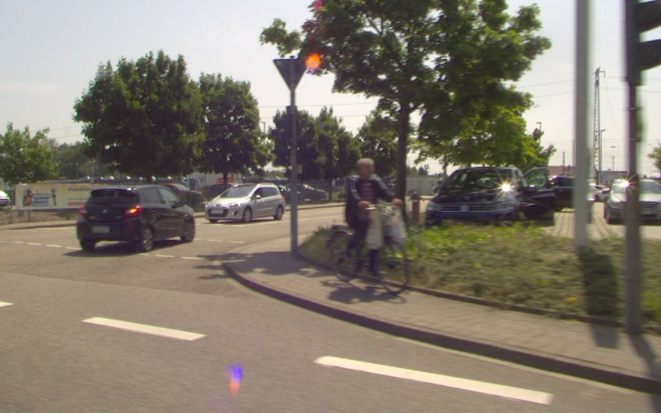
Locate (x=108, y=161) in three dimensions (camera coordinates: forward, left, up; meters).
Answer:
(31.05, 11.51, 2.21)

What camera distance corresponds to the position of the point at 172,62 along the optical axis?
32.7 m

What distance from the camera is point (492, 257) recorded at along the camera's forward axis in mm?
8378

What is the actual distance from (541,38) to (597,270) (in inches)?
371

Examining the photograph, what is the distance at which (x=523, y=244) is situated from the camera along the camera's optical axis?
8999mm

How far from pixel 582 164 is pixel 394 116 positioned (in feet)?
26.7

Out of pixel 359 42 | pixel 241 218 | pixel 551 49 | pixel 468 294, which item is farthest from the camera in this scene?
pixel 241 218

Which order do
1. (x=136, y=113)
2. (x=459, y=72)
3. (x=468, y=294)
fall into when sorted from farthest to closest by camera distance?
(x=136, y=113) → (x=459, y=72) → (x=468, y=294)

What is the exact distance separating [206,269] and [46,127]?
41683mm

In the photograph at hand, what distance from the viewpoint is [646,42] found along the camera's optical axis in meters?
5.93

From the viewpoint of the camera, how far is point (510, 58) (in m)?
13.2

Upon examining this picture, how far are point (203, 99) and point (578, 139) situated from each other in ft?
108

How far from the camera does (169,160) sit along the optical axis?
31.4 meters

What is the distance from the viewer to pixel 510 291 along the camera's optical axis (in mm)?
7327

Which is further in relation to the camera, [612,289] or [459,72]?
[459,72]

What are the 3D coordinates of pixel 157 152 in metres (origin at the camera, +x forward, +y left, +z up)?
(30.41, 8.77, 2.64)

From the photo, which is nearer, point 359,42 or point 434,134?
point 359,42

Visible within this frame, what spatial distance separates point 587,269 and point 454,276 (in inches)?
59.4

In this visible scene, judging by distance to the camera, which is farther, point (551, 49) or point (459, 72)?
point (551, 49)

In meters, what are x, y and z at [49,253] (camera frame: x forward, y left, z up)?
(12.75, 6.01, -0.98)

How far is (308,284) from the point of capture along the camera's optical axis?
8.64m

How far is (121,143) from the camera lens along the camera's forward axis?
114 feet

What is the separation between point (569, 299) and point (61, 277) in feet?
24.8
